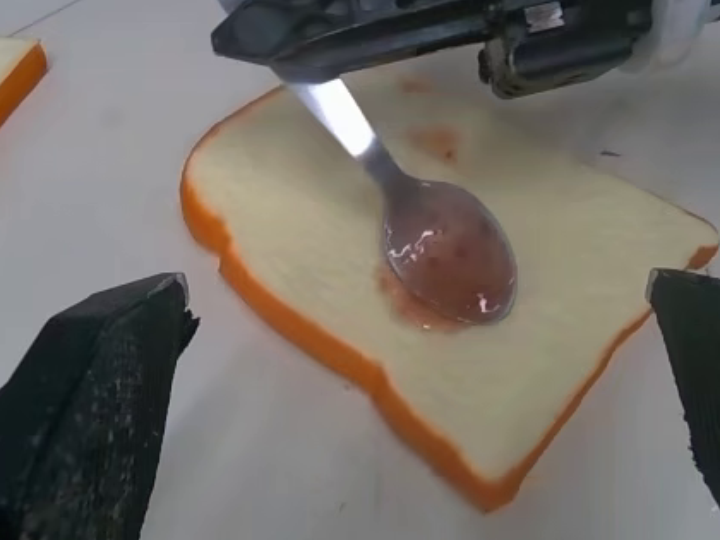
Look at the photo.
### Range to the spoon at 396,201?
18.7 centimetres.

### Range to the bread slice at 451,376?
16.0 centimetres.

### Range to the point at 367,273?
17.8 centimetres.

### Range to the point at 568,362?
16.3 centimetres.

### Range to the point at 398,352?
16.3 centimetres.

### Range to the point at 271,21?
16.3 centimetres.

